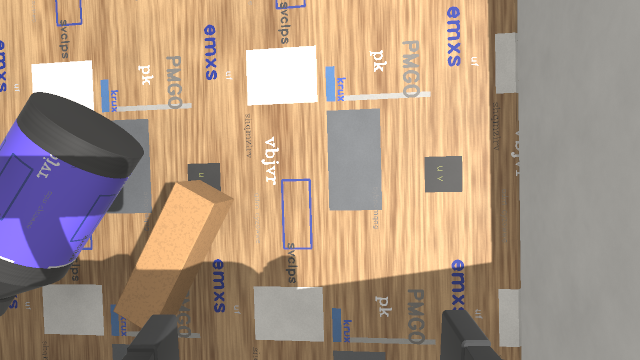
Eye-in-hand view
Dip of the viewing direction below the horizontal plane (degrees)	82
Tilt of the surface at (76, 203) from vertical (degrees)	32
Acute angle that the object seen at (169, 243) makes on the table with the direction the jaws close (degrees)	62
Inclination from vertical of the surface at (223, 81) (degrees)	90
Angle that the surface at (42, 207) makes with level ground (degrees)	34
